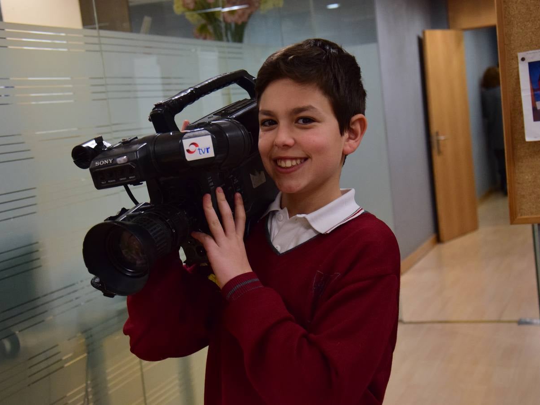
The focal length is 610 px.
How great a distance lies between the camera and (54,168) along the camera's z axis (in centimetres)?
160

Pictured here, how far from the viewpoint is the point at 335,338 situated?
81 cm

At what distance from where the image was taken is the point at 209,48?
225cm

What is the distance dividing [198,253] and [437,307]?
285cm

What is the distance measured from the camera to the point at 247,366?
32.5 inches

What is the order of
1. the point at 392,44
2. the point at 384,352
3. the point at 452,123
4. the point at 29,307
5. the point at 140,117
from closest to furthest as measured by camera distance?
the point at 384,352
the point at 29,307
the point at 140,117
the point at 392,44
the point at 452,123

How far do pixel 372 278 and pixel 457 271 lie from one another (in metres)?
3.53

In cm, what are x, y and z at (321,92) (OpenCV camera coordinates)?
(8, -17, 92)

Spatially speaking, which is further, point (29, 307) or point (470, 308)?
point (470, 308)

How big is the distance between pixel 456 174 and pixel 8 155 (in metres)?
4.37

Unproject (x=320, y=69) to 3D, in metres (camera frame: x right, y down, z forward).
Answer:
(0.08, -0.20, 0.92)

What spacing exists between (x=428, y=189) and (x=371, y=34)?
2011mm

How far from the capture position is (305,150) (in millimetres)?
915

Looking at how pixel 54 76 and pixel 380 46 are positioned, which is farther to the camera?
pixel 380 46

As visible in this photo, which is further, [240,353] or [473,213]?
[473,213]

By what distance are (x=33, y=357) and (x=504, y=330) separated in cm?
240

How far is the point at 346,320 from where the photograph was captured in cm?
82

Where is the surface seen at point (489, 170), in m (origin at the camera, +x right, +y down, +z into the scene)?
(2.55, -0.37, 7.04)

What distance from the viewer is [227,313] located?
2.81ft

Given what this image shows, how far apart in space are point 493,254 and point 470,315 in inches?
50.1

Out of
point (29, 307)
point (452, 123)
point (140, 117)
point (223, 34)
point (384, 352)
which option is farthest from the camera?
point (452, 123)

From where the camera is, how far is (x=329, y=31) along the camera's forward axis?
307cm

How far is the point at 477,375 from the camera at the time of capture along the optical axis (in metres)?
2.60
